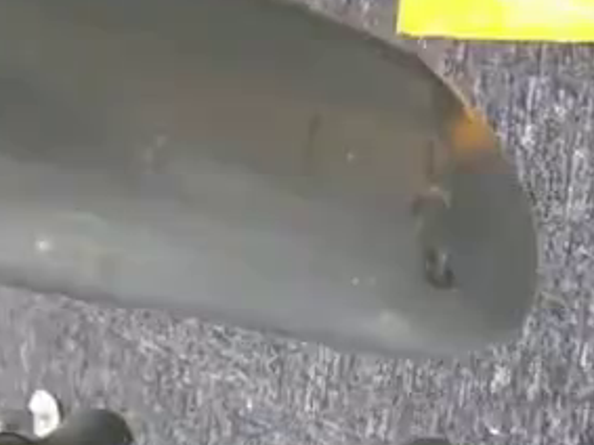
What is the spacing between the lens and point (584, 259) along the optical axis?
2.055 feet

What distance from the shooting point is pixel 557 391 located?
0.636m

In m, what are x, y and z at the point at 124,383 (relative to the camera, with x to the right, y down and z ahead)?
(-0.177, 0.164, 0.910)

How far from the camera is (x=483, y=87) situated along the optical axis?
0.672m

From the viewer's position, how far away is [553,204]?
63.8cm

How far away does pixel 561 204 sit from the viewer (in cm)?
63.6

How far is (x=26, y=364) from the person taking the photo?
1.014 m

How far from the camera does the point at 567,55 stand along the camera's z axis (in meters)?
0.633

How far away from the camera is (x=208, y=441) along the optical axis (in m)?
0.842

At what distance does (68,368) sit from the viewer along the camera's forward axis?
96.8 cm
